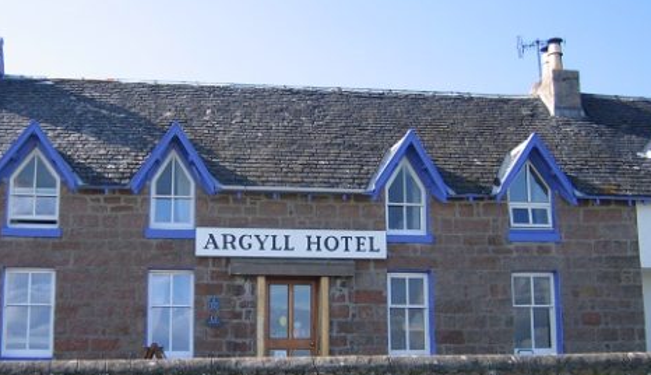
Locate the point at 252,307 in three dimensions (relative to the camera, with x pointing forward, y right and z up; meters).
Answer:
(18.35, -1.48, -2.40)

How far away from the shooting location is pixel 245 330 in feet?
59.8

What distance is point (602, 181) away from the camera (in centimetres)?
2054

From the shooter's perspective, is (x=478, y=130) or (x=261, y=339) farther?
(x=478, y=130)

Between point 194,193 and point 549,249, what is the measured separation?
7630 millimetres

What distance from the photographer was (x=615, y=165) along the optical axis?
21.2m

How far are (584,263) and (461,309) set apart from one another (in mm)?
2969

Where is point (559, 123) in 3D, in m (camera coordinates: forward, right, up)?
(23.00, 5.82, 1.58)

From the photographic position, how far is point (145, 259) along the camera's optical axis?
18289 millimetres

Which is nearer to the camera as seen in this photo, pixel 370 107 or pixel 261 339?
pixel 261 339

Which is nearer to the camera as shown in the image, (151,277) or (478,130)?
(151,277)

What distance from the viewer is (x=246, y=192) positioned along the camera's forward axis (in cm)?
1885

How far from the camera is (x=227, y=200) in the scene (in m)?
18.8

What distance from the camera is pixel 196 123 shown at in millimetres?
20974

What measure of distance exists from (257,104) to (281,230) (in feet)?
14.9

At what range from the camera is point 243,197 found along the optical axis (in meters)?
18.9

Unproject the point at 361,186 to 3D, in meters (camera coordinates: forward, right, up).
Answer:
(19.36, 0.75, 0.01)

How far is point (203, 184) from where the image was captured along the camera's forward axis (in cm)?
1876

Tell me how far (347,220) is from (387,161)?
151 centimetres

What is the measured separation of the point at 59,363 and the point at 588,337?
11.7 meters

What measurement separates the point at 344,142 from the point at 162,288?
5.49m
